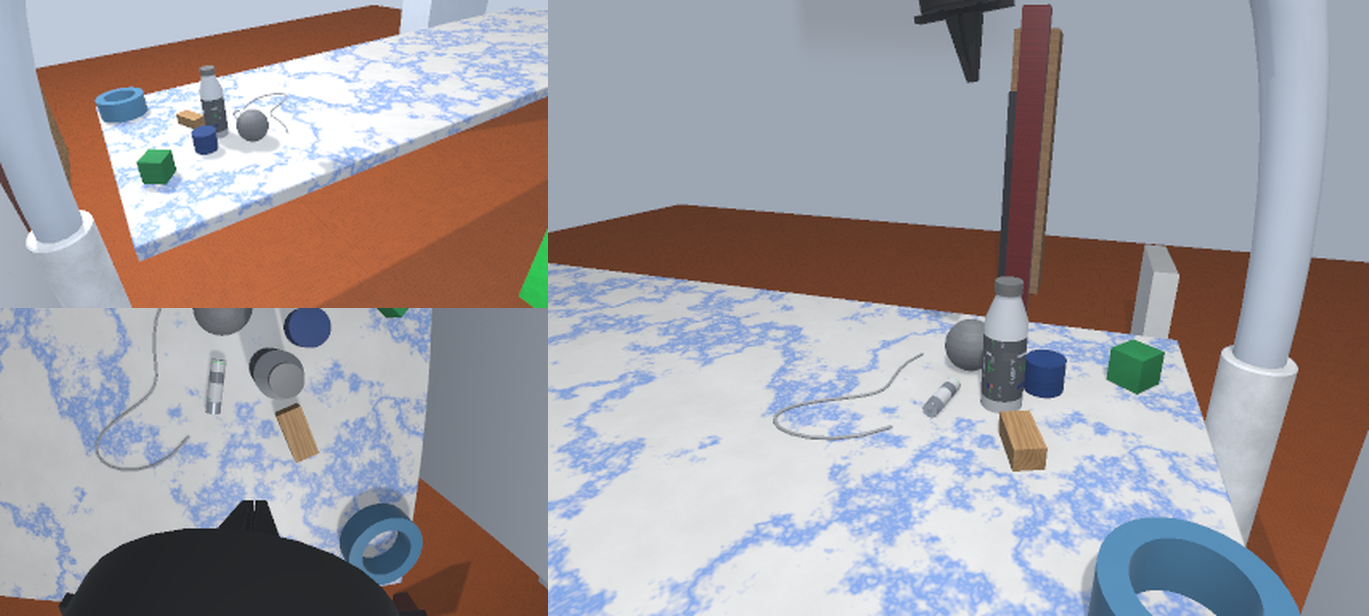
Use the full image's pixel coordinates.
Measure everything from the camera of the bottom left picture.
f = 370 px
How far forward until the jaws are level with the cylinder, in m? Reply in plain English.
0.313 m along the approach axis.
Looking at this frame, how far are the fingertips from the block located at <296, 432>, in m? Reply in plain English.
Estimated at 0.327 m.
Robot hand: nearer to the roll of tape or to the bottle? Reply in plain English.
The answer is the bottle.
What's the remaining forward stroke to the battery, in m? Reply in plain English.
0.311 m more.
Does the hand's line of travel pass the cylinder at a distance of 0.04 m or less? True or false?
False.
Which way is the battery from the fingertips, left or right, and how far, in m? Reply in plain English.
Probably 0.073 m left.
